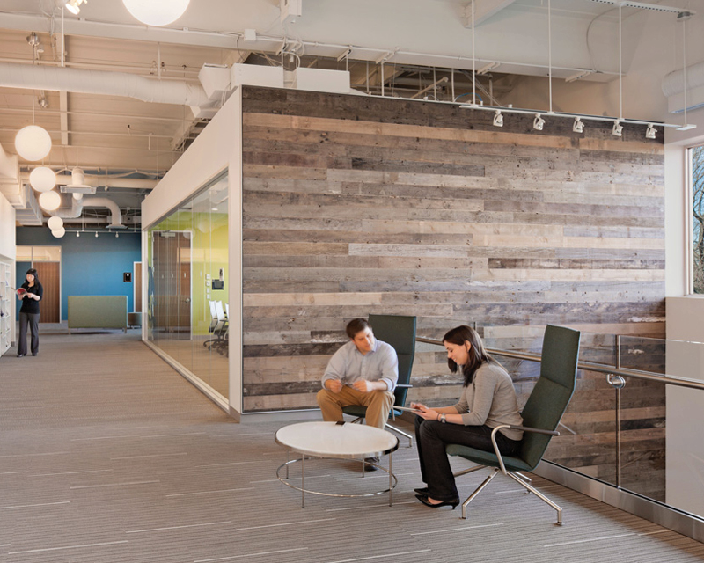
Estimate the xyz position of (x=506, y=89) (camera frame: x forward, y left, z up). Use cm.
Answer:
(1010, -233, 291)

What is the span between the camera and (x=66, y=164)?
15.0 meters

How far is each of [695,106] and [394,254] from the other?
4007mm

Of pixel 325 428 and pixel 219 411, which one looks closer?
pixel 325 428

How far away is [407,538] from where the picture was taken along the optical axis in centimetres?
367

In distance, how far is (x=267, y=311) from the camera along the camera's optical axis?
22.0ft

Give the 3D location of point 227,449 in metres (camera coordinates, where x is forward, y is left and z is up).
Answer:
(5.61, 1.05, -1.42)

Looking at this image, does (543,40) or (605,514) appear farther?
(543,40)

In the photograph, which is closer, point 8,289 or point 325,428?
point 325,428

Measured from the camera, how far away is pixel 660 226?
8289 millimetres

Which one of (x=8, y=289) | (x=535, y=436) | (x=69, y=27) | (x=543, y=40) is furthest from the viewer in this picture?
(x=8, y=289)

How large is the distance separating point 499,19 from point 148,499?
6.32 m

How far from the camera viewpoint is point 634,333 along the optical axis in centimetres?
820

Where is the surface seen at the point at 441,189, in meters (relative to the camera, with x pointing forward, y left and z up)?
(7.26, -0.97, 1.00)

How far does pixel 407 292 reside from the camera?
23.5ft

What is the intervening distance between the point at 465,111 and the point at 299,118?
189cm

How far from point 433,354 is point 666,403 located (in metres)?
2.52

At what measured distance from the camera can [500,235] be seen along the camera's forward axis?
749 cm

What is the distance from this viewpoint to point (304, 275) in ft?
22.4

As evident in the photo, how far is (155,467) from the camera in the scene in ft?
16.7

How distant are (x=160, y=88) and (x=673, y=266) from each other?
6.75 meters

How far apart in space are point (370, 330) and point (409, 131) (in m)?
2.82

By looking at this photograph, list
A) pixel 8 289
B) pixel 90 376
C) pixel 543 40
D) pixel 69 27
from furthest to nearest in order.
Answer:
1. pixel 8 289
2. pixel 90 376
3. pixel 543 40
4. pixel 69 27
